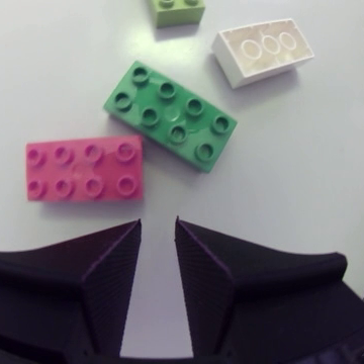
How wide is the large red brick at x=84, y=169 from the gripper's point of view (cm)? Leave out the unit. 3.0
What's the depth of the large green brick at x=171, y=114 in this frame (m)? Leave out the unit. 0.112
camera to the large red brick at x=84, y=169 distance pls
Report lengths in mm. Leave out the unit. 108
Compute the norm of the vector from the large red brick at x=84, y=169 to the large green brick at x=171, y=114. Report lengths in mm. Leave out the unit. 50
